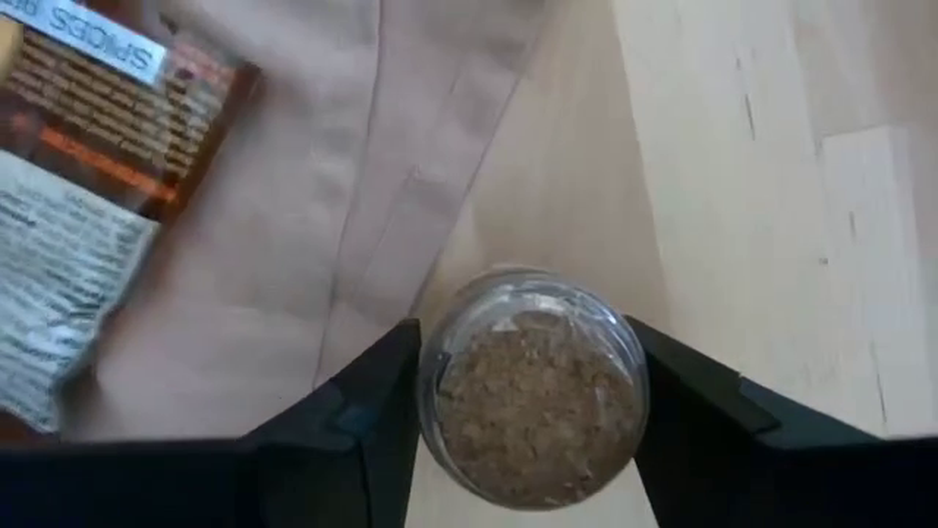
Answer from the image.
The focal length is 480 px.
**Question:** How wide do my fingers need to spread to hold the jar (mm)?
**Answer:** 37

